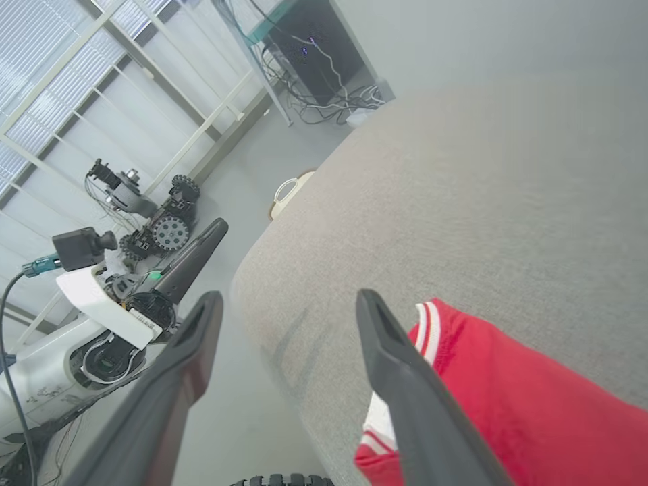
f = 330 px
depth from camera for the spot at (x=643, y=441) That's 17.1 centimeters.
Estimate the distance between the camera and the garment at (x=529, y=399). 20.6 centimeters.
How much farther into the scene does the spot at (x=262, y=298) lie than the spot at (x=388, y=252)? Estimated 12.7 centimeters.
What distance separates the garment at (x=529, y=399) from the spot at (x=388, y=252)? Around 19.8 centimeters, point to point.
Camera-to-spot at (x=597, y=437) range? It's about 18.1 centimeters away.
